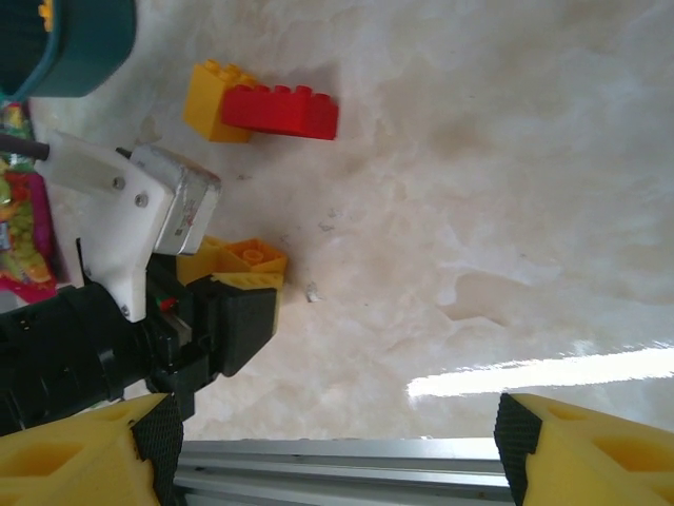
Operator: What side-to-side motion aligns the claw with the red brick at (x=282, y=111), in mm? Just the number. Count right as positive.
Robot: -29
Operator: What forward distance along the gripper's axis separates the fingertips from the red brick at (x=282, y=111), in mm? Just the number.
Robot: 163
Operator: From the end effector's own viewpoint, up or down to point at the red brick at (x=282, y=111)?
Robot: up
